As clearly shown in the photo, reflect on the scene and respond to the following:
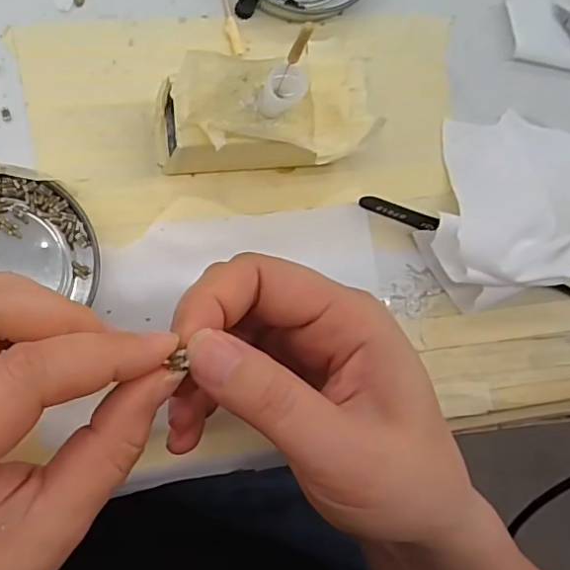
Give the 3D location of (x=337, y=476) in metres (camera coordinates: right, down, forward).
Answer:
(0.013, 0.055, 0.163)

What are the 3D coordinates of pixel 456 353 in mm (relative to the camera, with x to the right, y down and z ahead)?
(73, 32, 276)

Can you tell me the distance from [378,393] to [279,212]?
102 millimetres

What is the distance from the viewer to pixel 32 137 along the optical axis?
0.723ft

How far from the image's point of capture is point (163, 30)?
0.25 metres

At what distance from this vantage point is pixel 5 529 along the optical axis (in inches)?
5.21

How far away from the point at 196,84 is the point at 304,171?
73mm

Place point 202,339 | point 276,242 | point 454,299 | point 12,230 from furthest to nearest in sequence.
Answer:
point 454,299
point 276,242
point 12,230
point 202,339

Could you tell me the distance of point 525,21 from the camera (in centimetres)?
30.5

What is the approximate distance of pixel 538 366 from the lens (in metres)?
0.29

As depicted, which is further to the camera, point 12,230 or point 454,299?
point 454,299

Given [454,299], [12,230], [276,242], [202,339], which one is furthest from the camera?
[454,299]

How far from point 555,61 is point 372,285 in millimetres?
146

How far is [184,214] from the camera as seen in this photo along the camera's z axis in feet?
0.78

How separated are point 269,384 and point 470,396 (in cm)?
14.6

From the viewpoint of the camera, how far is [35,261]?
21.5 centimetres

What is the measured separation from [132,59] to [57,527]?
7.69 inches

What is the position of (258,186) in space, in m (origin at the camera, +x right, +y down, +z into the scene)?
(-0.015, -0.043, 0.252)

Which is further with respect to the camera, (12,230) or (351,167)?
(351,167)

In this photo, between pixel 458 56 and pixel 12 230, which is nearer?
pixel 12 230

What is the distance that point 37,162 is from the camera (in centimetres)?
22.0

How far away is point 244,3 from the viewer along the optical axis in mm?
257

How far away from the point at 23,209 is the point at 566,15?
0.898ft
